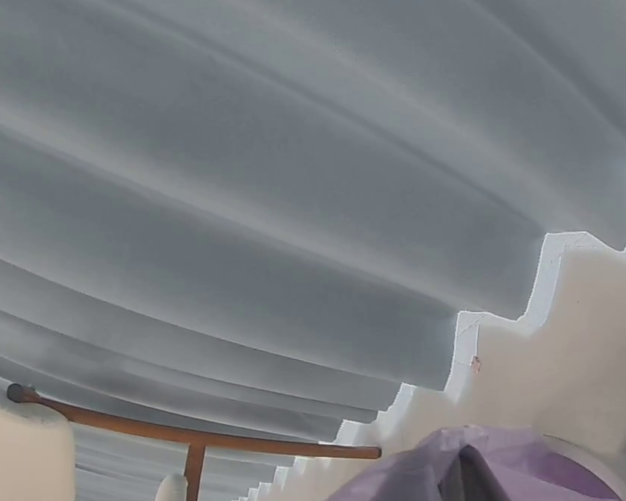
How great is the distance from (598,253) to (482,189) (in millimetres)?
185

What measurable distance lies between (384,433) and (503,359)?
1.200 ft

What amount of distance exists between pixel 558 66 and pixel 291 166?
29.7cm

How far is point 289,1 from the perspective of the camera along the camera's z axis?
25.5 cm

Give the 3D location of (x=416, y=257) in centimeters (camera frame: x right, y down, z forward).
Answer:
(12.4, 0.9, 46.1)

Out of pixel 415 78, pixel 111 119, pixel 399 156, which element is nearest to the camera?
pixel 415 78

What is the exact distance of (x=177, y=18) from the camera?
34.5 cm

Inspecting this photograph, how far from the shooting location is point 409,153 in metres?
0.440

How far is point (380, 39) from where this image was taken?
27.4cm

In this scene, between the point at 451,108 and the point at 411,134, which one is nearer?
the point at 451,108

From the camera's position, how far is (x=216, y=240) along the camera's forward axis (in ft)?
1.784

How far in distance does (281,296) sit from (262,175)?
0.208 metres

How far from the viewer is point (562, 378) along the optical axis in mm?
419

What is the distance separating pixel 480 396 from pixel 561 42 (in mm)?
519

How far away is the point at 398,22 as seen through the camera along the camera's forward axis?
0.910 feet

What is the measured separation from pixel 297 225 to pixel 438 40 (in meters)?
0.235

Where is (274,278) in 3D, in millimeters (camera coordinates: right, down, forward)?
(-55, 39, 562)

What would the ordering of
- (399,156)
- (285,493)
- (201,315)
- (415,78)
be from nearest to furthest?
(415,78) → (399,156) → (201,315) → (285,493)

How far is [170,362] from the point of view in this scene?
67.0 centimetres

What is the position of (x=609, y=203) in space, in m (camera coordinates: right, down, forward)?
(0.331, -0.058, 0.351)

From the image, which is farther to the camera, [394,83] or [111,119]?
[111,119]

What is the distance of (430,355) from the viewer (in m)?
0.621

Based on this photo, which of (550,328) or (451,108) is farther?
(550,328)
